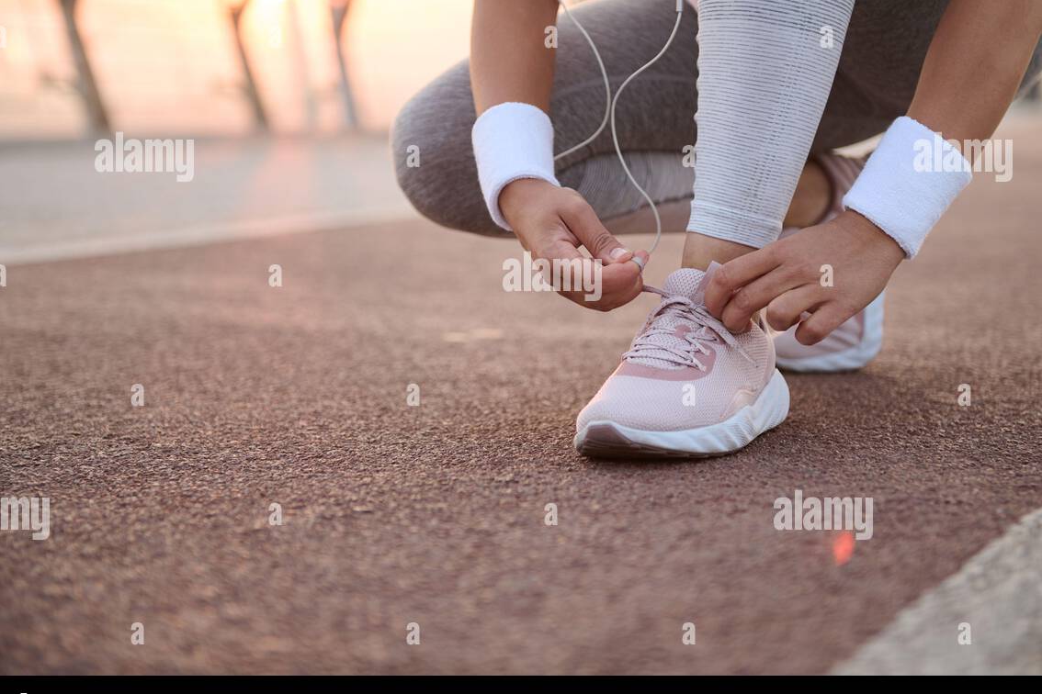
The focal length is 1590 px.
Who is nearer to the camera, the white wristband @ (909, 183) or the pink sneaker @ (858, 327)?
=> white wristband
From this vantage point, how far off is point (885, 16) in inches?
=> 46.6
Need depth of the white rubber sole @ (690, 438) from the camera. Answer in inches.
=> 38.1
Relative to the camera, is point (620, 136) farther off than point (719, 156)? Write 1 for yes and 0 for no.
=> 1
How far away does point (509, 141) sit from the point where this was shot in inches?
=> 42.8
